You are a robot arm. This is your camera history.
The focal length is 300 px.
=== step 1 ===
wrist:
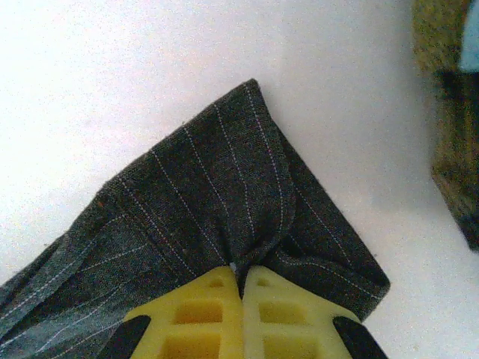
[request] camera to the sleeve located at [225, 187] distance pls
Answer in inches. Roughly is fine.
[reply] Roughly 4 inches from the viewpoint.
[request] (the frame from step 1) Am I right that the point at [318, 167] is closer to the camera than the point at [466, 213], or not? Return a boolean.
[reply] False
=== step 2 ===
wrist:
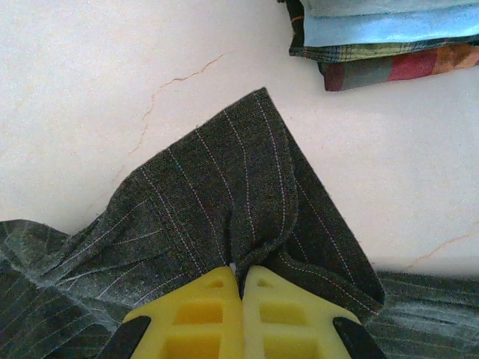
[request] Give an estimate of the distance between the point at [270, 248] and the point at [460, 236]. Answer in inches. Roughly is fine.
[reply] Approximately 9 inches.
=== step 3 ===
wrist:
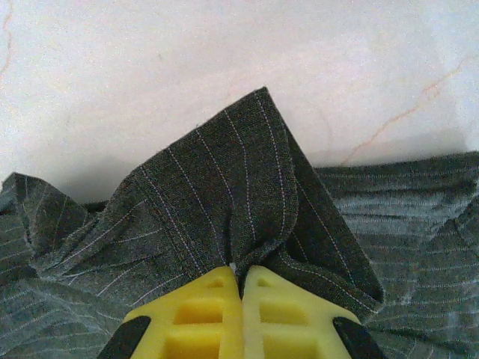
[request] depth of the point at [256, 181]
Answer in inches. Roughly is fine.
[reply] Roughly 4 inches.
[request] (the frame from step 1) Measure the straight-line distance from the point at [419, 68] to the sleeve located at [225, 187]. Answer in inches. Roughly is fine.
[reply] 3 inches
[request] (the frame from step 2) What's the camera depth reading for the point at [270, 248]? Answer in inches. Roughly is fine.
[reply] That's 4 inches.
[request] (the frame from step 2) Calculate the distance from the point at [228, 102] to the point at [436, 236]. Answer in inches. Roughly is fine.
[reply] Around 8 inches, point to point.
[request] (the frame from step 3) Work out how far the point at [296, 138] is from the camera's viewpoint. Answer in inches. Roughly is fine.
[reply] Approximately 8 inches.
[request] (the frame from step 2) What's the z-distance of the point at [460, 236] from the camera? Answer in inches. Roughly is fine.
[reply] The camera is 10 inches from the point at [460, 236].
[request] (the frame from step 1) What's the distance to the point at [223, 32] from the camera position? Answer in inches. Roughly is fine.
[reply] I'd say 4 inches.
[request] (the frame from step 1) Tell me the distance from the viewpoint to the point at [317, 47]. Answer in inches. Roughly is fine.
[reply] Estimated at 4 inches.
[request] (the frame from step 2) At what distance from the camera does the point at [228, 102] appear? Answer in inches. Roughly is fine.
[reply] 10 inches or so.
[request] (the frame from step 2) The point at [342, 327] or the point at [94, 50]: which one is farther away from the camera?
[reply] The point at [94, 50] is farther.
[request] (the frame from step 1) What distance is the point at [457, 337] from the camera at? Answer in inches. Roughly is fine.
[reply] About 4 inches.
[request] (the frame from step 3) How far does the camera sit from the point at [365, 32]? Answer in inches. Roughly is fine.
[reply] Its depth is about 7 inches.
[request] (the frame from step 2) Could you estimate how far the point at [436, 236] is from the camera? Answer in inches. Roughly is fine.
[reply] Somewhere near 10 inches.
